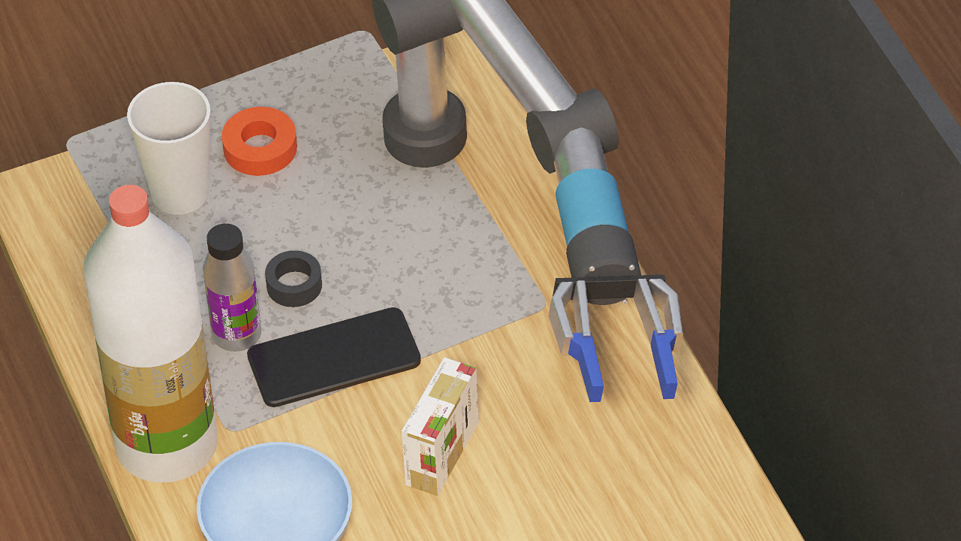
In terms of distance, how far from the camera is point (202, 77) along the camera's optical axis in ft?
14.531

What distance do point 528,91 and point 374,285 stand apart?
21.9 centimetres

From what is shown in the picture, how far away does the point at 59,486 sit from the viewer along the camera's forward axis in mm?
4033

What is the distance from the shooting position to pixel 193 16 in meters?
4.496

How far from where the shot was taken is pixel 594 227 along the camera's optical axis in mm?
3044

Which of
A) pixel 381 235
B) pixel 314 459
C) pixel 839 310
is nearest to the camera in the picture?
pixel 314 459

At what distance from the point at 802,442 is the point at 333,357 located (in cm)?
80.5

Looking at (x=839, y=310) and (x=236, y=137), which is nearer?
(x=236, y=137)

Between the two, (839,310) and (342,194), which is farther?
(839,310)

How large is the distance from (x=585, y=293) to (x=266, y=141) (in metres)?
0.423

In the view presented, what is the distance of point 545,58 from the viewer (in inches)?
123.95

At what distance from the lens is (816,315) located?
11.796ft

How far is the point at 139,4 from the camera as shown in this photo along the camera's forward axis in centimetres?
451.3

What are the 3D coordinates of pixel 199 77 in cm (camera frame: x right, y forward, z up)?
(-34.3, 442.9, 23.5)

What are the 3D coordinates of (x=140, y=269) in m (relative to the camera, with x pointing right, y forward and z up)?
(-0.269, 2.862, 0.001)

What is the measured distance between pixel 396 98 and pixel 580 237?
12.26 inches

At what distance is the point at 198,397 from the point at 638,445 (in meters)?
0.374

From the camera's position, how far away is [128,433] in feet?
9.879

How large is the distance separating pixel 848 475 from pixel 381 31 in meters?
0.785

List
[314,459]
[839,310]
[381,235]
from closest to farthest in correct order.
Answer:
1. [314,459]
2. [381,235]
3. [839,310]

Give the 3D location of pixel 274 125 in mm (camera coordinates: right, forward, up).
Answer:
(-186, 3282, 131)

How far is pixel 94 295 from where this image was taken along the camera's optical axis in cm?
288.9
